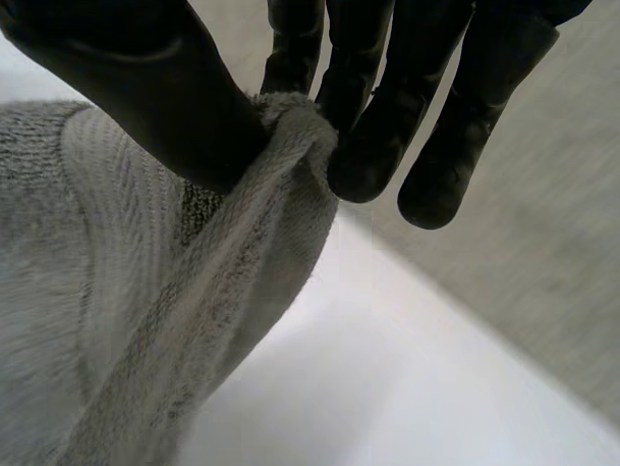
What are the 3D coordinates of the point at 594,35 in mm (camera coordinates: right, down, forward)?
(319, -222, 451)

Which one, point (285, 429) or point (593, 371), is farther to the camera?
point (593, 371)

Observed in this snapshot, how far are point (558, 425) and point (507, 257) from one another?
0.210m

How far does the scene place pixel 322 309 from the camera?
0.477 meters

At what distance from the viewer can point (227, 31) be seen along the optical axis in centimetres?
72.3

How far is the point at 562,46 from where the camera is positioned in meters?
0.468

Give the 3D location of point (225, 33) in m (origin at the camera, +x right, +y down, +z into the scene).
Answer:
(-0.155, -0.367, 0.727)

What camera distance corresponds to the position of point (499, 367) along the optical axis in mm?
524

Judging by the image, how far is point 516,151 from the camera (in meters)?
0.517

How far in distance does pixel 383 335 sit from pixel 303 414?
155 millimetres

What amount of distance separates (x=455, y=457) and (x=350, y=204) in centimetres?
38.6

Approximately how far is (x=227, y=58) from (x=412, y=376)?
0.624 m

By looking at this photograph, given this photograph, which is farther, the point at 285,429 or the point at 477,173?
the point at 477,173

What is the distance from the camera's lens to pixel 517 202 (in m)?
0.528

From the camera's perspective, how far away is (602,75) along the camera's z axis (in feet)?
1.493

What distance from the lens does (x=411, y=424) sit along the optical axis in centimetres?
40.0
